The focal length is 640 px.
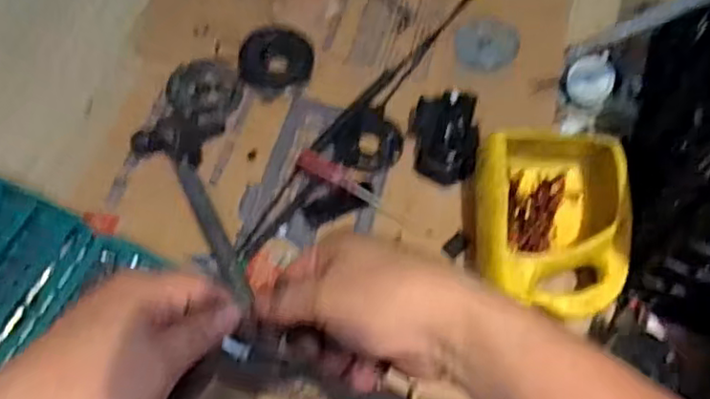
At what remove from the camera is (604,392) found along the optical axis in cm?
26.1

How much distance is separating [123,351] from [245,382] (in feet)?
1.591

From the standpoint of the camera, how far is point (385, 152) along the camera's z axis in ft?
2.951

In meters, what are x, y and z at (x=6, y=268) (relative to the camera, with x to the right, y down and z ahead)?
(-0.433, 0.086, 0.814)

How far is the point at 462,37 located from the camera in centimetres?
99.6

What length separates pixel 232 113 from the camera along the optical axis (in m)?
0.922

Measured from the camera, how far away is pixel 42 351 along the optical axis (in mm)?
291

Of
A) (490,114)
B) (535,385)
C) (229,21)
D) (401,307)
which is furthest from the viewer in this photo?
(229,21)

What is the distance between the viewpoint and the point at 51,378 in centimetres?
28.2

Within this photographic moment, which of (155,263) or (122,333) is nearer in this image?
(122,333)

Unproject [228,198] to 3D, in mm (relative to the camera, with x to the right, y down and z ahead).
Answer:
(-166, -2, 855)

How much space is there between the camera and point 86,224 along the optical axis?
821 millimetres

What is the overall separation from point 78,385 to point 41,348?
2.7 cm

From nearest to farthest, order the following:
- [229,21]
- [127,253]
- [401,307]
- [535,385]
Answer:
[535,385] < [401,307] < [127,253] < [229,21]

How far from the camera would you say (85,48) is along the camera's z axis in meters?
1.002

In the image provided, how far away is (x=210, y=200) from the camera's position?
0.846 metres

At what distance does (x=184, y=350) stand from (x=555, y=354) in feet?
0.563

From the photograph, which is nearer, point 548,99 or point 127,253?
point 127,253

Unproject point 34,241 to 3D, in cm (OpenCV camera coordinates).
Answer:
(-40.5, 5.4, 83.0)

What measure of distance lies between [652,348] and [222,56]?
71.1cm

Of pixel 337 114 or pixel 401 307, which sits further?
pixel 337 114

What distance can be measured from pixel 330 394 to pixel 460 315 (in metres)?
0.516

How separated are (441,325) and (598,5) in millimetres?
1007
